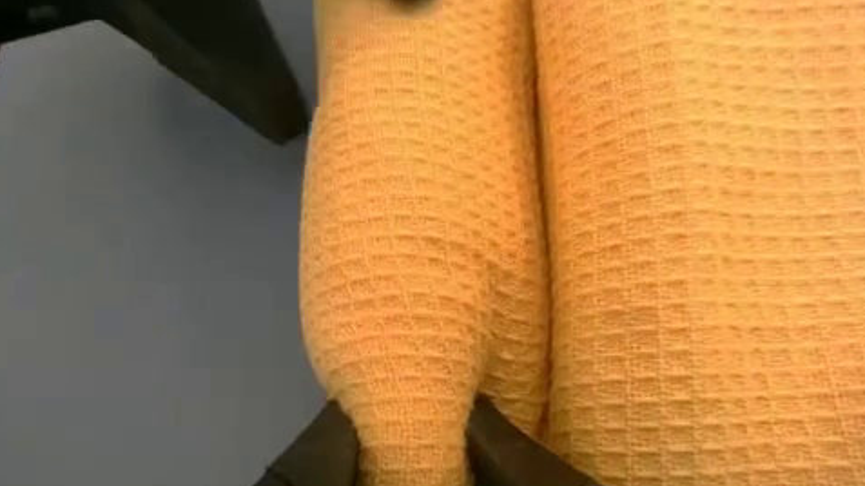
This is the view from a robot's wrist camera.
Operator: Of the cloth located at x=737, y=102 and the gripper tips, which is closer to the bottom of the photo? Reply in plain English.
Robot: The gripper tips are closer to the bottom edge than the cloth located at x=737, y=102.
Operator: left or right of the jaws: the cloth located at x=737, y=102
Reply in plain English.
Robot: That's right.
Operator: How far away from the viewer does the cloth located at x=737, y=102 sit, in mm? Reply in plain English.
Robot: The camera is 100mm from the cloth located at x=737, y=102.
